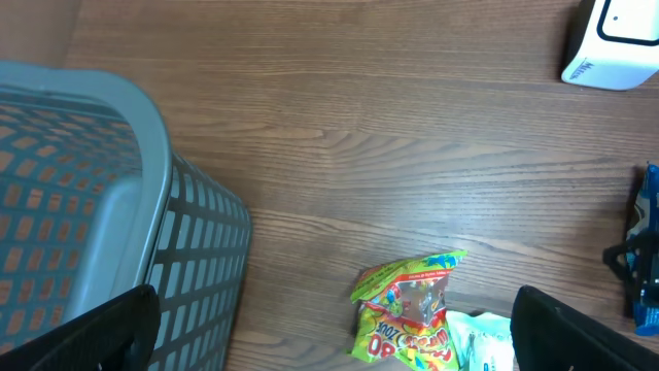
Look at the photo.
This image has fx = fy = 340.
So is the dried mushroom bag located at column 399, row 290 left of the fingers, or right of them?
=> right
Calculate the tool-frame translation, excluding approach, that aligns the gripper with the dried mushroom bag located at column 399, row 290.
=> 0.079 m right, then 0.204 m down
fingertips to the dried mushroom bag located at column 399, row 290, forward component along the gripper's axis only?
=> about 0.222 m
